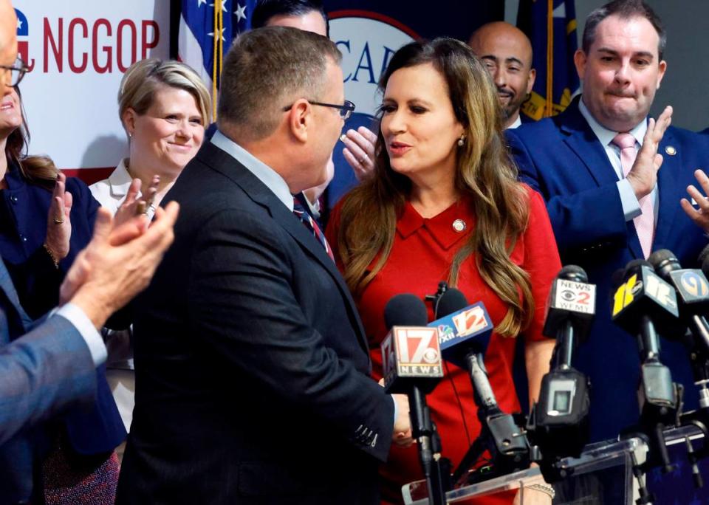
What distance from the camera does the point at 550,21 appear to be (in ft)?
18.4

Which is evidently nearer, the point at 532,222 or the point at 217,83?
the point at 532,222

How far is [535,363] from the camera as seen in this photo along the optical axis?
117 inches

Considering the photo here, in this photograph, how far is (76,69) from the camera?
4297mm

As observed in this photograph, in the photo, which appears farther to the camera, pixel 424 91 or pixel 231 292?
pixel 424 91

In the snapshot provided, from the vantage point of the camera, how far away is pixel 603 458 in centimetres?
217

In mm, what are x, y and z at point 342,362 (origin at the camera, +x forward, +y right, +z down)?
(2354, -26, 233)

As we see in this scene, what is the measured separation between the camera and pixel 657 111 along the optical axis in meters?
6.28

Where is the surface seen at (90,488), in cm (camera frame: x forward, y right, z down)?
(317, -75, 67)

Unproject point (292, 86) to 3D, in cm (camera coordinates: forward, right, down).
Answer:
(246, -14, -37)

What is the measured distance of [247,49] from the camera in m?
2.49

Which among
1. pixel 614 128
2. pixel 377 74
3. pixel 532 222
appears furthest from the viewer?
pixel 377 74

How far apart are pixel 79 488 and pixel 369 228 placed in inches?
43.3

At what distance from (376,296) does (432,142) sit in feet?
1.52

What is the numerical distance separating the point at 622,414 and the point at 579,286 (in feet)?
5.29

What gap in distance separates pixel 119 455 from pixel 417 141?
6.19 ft

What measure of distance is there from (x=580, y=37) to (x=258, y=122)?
4.16m

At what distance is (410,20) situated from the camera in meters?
5.47

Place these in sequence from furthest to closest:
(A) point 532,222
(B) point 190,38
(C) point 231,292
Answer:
(B) point 190,38 > (A) point 532,222 > (C) point 231,292

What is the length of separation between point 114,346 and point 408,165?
51.1 inches

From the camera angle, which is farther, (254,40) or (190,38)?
(190,38)

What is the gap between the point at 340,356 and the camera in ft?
7.95

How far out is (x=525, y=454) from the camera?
1.99 metres
